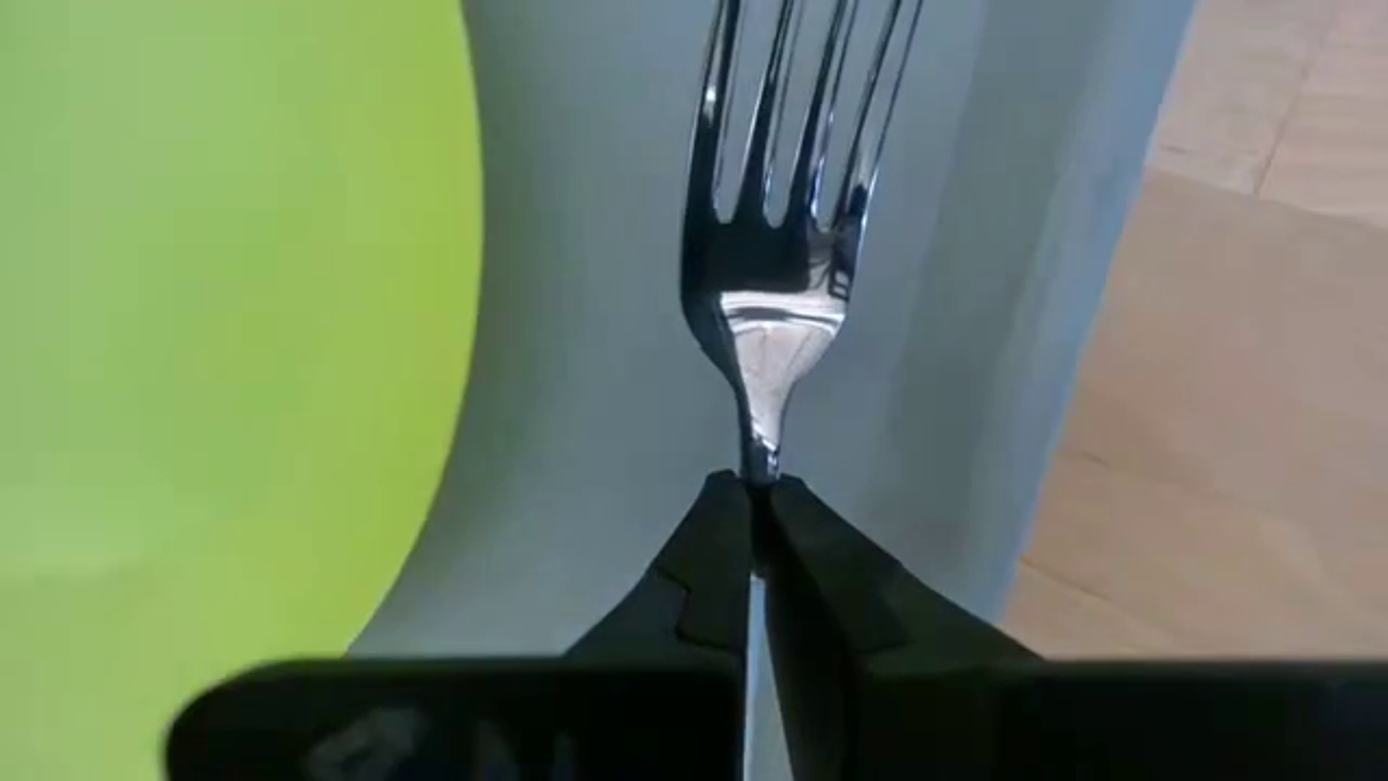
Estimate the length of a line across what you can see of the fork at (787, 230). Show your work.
Actual span ≈ 2.4 cm
Edges: (686, 205), (858, 248)
Apparent span = √((858 - 686)² + (248 - 205)²) = 177 px
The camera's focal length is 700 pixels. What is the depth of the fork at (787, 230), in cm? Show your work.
Distance = focal length · actual span / apparent span = 700 · 2.4 / 177 = 9.5 cm
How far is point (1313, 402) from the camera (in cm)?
10.8
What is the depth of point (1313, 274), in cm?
10.5
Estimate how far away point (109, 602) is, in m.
0.15
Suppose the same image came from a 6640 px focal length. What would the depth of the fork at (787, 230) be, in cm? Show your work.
Distance = focal length · actual span / apparent span = 6640 · 2.4 / 177 = 90.0 cm
